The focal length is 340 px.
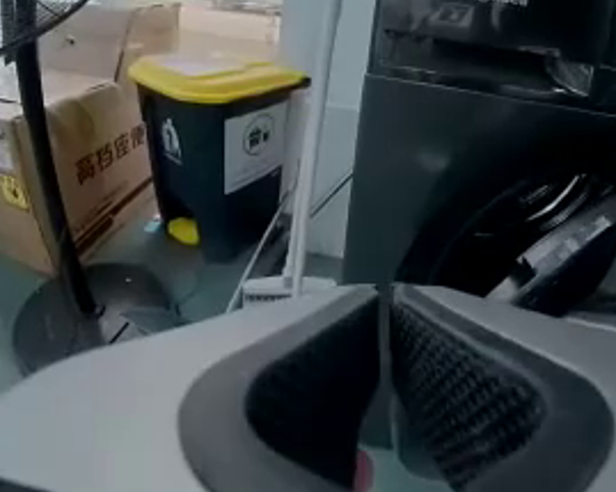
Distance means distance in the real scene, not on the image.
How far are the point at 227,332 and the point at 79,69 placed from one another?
1.233 meters

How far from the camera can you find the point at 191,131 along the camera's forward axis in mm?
858

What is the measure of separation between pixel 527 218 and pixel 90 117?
1090mm

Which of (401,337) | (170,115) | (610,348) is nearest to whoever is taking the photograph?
(610,348)

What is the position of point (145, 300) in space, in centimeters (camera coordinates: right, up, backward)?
(-43.3, -16.3, -96.8)

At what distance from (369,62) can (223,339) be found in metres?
0.263

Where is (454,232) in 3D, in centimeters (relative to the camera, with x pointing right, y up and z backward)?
(15.4, 0.8, -35.7)

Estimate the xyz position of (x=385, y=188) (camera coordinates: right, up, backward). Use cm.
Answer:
(7.8, 5.6, -34.4)

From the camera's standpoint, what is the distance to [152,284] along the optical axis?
1.034m

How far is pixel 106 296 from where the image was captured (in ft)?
3.106

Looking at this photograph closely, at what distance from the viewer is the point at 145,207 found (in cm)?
132.6

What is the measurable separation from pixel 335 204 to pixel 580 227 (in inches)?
35.39

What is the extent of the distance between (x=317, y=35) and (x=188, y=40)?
759mm

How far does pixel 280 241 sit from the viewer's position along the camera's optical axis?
1070 millimetres

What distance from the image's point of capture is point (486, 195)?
1.039 feet

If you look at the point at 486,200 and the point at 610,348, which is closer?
the point at 610,348

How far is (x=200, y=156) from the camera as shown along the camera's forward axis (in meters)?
0.901

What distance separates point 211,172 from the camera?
36.55 inches

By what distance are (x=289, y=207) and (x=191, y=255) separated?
354 millimetres

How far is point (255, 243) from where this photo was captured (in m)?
1.200

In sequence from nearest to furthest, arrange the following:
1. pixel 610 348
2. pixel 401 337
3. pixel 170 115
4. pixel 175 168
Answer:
pixel 610 348
pixel 401 337
pixel 170 115
pixel 175 168

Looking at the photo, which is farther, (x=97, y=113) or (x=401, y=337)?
(x=97, y=113)

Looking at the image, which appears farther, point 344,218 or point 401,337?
point 344,218
